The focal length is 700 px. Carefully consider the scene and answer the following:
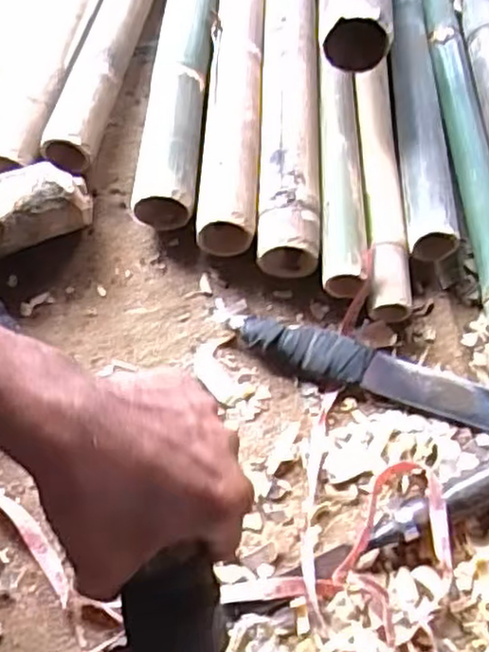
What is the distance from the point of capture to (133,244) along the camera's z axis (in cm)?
63.7

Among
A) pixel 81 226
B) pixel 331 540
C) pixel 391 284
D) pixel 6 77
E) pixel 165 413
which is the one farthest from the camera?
pixel 6 77

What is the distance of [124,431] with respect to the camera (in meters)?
0.31

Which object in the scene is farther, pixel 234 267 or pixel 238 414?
pixel 234 267

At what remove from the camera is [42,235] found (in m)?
0.61

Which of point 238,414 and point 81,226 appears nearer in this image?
point 238,414

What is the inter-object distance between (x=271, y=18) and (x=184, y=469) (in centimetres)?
54.5

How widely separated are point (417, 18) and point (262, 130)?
241 mm

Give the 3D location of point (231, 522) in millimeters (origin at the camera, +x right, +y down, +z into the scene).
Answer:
(-6, 92, 343)

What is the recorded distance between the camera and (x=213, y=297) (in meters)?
0.61

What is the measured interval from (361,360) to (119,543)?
0.962 ft

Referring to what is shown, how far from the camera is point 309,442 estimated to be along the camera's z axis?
546 mm

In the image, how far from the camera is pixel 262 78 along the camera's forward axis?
0.67 m

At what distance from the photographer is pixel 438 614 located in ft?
1.60

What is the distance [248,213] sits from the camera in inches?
23.29

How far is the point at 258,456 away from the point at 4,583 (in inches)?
7.90

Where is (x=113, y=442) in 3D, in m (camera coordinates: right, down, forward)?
(-0.056, 0.049, 0.302)

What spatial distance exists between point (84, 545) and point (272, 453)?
24.6 centimetres

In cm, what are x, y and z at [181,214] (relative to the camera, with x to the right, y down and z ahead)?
(-5.7, -10.1, 61.9)

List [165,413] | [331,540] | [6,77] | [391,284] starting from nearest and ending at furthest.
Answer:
[165,413] → [331,540] → [391,284] → [6,77]

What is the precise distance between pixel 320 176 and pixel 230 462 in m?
0.34

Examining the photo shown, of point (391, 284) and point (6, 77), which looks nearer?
point (391, 284)

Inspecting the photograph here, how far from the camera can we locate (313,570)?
500 mm
